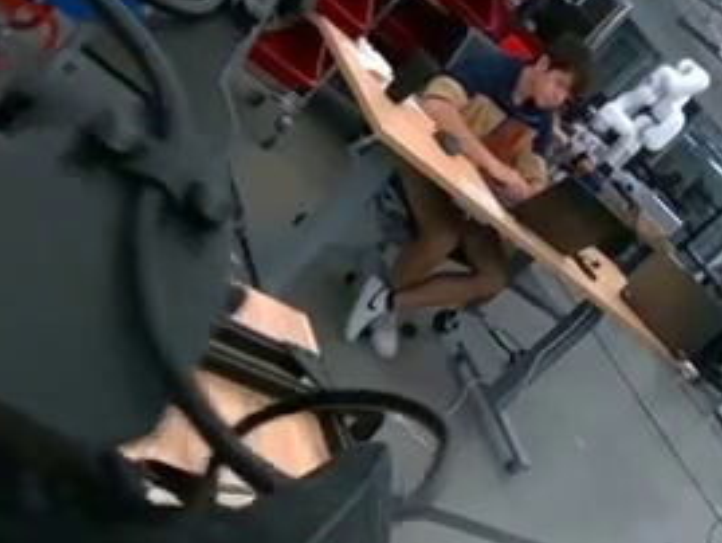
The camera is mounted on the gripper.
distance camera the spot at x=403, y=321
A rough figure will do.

11 ft

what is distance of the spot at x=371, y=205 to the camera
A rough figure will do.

11 ft

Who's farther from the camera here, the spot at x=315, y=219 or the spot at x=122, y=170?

the spot at x=315, y=219

